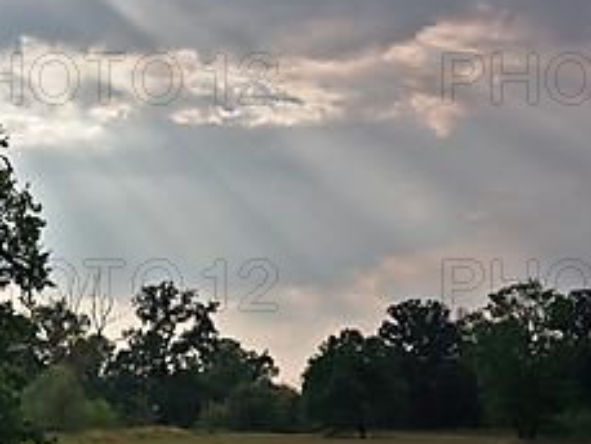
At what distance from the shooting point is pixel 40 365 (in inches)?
1765

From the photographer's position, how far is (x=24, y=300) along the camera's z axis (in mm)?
43927

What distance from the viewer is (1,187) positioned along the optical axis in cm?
4234

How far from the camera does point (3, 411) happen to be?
131 ft

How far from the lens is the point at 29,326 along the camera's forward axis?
1709 inches
